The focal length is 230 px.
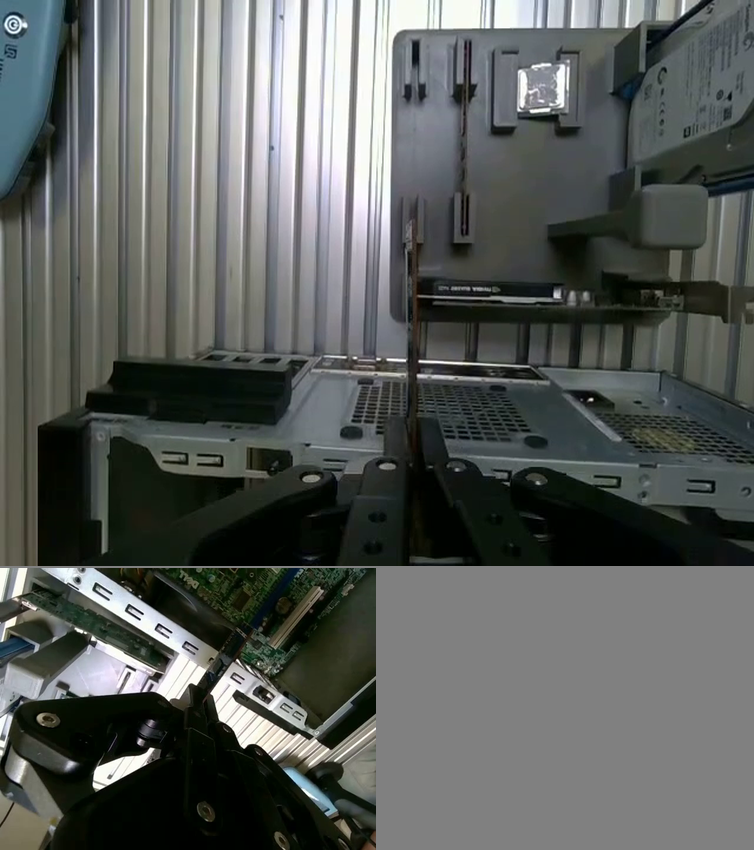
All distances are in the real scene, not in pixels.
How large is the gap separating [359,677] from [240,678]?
146 mm

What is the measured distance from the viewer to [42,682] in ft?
0.67

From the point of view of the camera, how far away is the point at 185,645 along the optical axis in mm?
164

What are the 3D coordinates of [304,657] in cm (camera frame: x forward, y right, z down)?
(31.8, 16.2, -7.1)

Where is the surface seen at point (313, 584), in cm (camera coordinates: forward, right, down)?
(29.2, 16.0, -15.7)

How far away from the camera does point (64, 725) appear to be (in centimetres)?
7.3

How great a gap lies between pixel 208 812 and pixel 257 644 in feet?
1.00

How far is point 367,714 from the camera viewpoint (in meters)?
0.21

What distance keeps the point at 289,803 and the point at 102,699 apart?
0.283 ft

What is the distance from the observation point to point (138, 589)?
22.8 cm

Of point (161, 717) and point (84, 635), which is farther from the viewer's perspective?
point (84, 635)

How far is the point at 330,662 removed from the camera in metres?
0.28

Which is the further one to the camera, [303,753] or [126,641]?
[303,753]

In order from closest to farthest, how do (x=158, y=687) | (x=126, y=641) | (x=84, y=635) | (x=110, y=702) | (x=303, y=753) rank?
1. (x=110, y=702)
2. (x=126, y=641)
3. (x=84, y=635)
4. (x=158, y=687)
5. (x=303, y=753)

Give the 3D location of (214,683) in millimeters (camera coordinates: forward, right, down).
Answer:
(148, 17, -16)

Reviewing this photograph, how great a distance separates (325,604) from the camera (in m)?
0.30

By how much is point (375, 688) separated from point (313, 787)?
1.080 feet

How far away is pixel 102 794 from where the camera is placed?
0.205 ft

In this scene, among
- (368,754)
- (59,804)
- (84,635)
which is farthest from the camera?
(368,754)

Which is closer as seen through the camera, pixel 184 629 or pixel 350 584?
pixel 184 629

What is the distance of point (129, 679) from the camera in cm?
33.7

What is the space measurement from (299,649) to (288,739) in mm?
178

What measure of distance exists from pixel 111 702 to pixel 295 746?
434 millimetres
